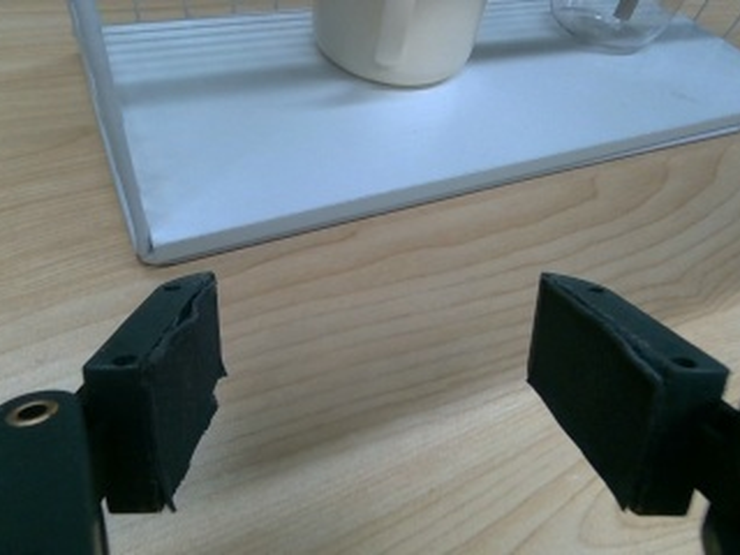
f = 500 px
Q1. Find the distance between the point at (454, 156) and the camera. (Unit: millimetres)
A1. 226 millimetres.

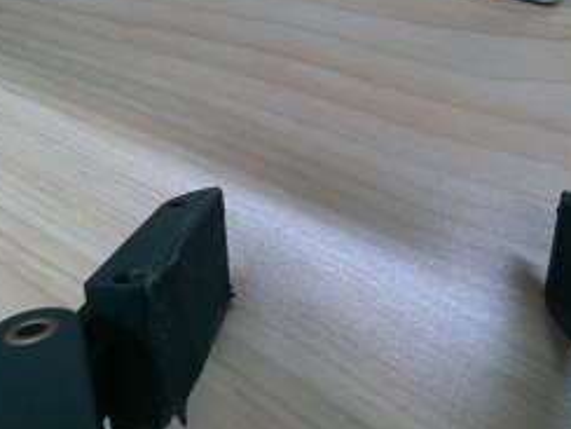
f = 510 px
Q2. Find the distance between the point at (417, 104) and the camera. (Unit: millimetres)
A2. 126 millimetres.

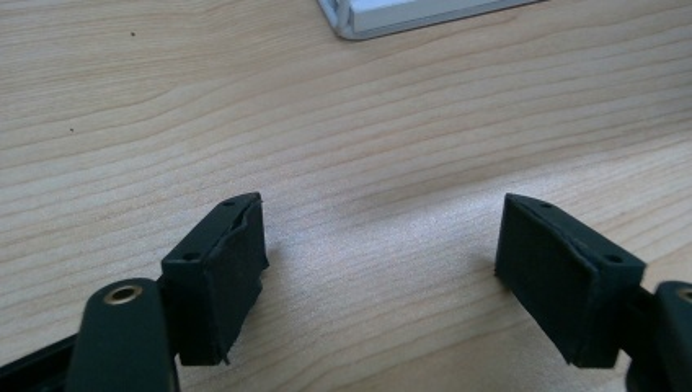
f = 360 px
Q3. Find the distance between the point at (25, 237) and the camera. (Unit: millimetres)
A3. 110 millimetres.

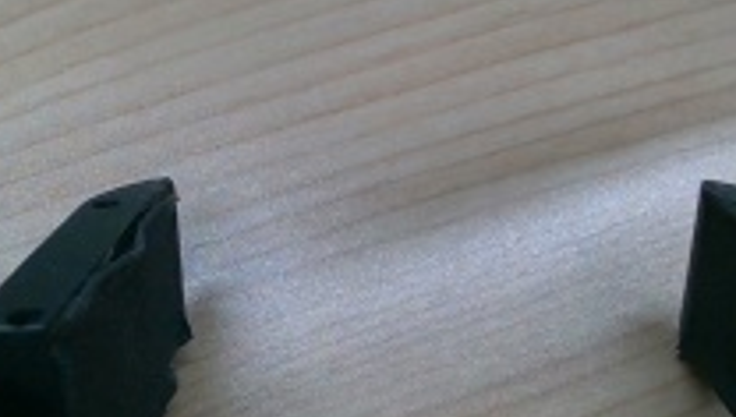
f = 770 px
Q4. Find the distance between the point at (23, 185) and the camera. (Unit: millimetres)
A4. 117 millimetres.

